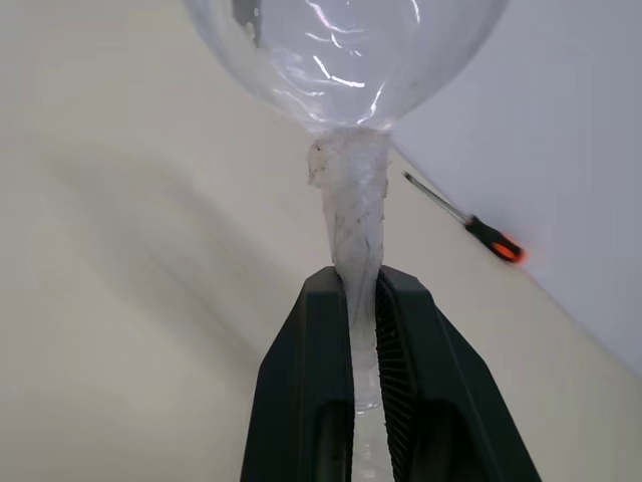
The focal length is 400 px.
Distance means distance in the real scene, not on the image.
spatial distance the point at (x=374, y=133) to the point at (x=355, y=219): 20 mm.
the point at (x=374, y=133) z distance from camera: 88 mm.
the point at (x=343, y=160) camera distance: 85 mm.
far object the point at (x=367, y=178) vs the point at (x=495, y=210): The point at (x=495, y=210).
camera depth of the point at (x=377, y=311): 89 mm.
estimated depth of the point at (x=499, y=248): 434 mm.
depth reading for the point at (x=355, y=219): 84 mm.
